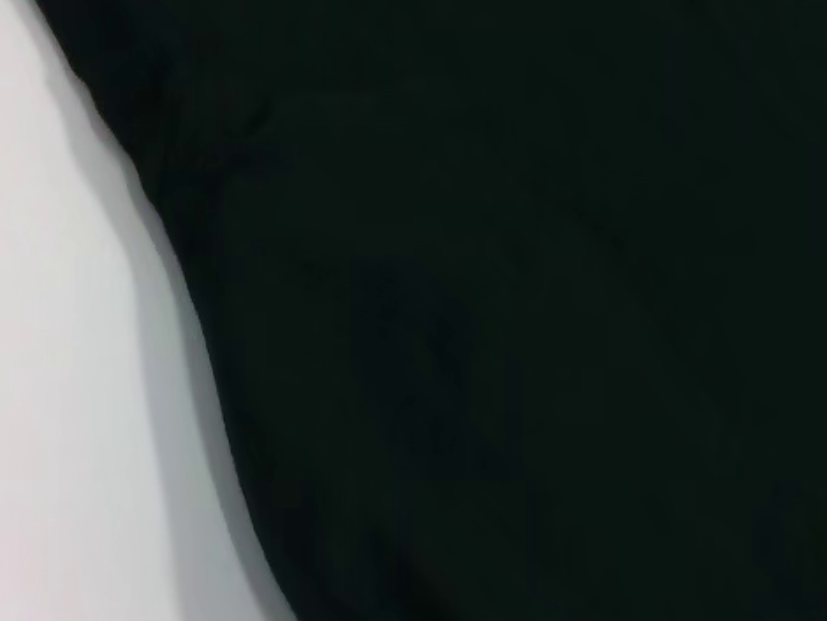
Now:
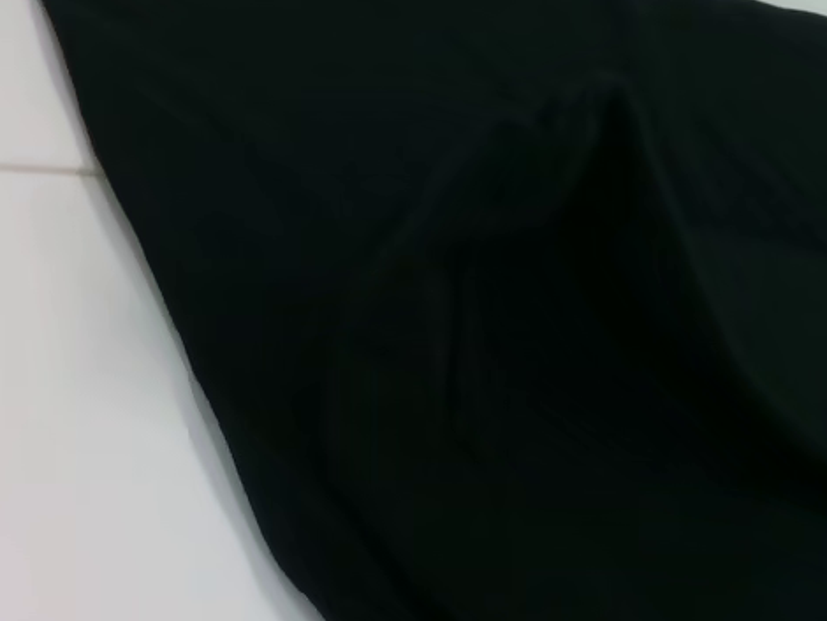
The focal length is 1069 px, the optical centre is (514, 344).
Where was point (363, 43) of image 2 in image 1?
out of view
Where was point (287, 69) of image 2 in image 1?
out of view
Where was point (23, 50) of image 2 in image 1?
out of view
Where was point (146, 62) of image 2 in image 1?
out of view
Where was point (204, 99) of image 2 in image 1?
out of view
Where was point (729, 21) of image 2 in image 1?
out of view
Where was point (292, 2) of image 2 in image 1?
out of view
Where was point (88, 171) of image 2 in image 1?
out of view
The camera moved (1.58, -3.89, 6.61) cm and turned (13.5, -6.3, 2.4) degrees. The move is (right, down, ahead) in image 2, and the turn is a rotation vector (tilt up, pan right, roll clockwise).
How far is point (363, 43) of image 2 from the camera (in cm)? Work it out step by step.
Match in image 1: out of view, so can't triangulate
Estimated depth ≈ 39.0 cm
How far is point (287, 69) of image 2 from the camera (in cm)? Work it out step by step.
Match in image 1: out of view, so can't triangulate
Estimated depth ≈ 35.7 cm
